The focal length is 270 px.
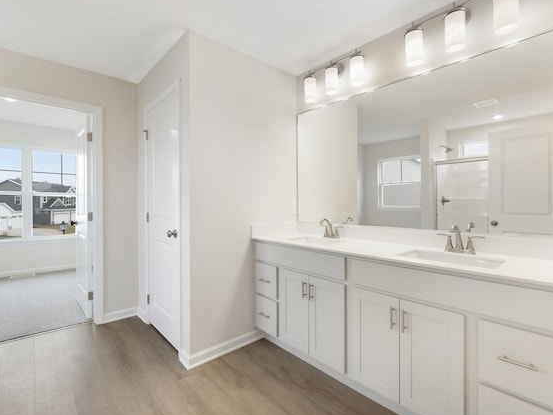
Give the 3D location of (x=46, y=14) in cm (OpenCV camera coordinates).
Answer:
(-154, -129, 176)

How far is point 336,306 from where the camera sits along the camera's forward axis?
1.74 meters

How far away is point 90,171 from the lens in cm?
260

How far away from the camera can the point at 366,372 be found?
1.59 metres

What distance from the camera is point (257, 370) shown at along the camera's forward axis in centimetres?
190

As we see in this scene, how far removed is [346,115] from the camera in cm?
230

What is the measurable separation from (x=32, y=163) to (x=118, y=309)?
140 inches

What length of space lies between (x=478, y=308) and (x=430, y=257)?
1.70 feet

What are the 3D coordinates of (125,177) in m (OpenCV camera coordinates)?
(-1.57, -0.31, 2.75)

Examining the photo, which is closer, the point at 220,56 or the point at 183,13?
the point at 183,13

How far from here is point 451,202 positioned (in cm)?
179

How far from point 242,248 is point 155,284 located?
0.94 m

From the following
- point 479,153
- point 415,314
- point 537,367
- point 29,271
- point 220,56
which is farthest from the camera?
point 29,271

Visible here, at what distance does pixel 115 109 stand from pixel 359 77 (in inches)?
92.1

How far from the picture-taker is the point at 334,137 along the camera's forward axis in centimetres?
242

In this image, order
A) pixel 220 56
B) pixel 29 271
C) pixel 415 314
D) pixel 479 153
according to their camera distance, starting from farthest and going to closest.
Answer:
pixel 29 271, pixel 220 56, pixel 479 153, pixel 415 314

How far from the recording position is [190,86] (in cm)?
194

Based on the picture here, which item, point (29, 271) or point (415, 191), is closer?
point (415, 191)

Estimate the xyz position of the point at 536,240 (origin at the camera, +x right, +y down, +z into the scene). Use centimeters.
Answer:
(137, 18, 148)

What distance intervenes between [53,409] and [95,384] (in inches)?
9.3

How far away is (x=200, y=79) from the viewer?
199 cm

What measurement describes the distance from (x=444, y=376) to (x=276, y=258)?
1.22 m

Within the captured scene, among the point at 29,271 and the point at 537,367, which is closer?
the point at 537,367
